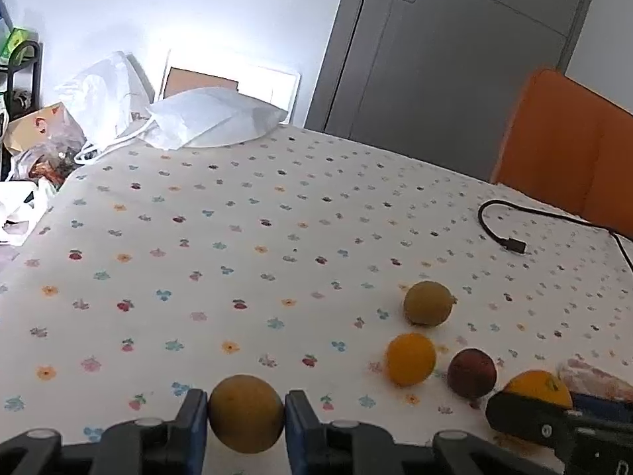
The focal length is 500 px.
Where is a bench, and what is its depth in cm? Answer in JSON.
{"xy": [228, 240], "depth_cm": 29.6}
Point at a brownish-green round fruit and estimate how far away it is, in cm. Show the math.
Position in the image: (245, 413)
Edges: (246, 375), (246, 454)
Size in pixels = 454 - 375 = 79 px
Physical size ~ 2.3 cm
Depth = focal length * physical size / size in pixels = 500 * 2.3 / 79 = 14.6 cm
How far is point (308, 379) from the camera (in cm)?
22.0
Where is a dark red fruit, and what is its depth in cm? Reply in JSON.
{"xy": [473, 372], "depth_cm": 22.6}
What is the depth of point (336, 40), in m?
1.506
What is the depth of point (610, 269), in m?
0.429
